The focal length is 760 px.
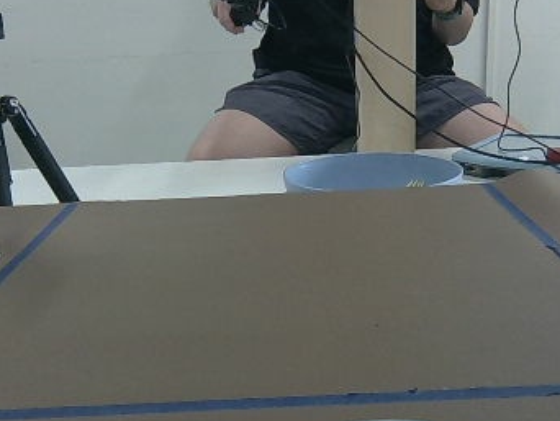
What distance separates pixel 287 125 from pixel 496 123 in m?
0.405

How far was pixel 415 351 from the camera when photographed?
1.320 feet

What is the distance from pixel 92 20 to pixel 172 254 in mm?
2080

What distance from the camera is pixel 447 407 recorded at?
34.5 centimetres

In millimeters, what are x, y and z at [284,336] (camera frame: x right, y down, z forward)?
(2, 72, 430)

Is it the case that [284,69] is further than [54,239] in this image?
Yes

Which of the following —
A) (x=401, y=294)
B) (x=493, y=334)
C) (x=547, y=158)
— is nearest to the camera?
(x=493, y=334)

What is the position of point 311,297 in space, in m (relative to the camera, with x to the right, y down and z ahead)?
(0.020, 0.056, 0.484)

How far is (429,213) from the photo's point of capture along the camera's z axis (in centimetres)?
64.9

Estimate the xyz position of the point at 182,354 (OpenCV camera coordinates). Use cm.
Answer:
(-5.3, 7.9, 41.3)

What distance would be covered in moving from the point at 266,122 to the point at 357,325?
3.612 feet

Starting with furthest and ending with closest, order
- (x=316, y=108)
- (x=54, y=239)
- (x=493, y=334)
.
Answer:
(x=316, y=108)
(x=54, y=239)
(x=493, y=334)

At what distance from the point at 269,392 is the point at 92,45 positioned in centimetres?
231.4

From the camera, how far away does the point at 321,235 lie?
61.0 cm

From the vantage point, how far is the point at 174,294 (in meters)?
0.504

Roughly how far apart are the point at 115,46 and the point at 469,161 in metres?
1.623

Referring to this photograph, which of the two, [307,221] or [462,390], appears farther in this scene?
[307,221]

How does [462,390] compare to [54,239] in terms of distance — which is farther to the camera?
[54,239]

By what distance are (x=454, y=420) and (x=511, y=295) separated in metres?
0.156

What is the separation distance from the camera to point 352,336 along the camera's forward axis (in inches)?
16.72

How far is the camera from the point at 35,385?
389 mm

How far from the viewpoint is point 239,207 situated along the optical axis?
0.704 metres

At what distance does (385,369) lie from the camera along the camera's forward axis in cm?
38.4
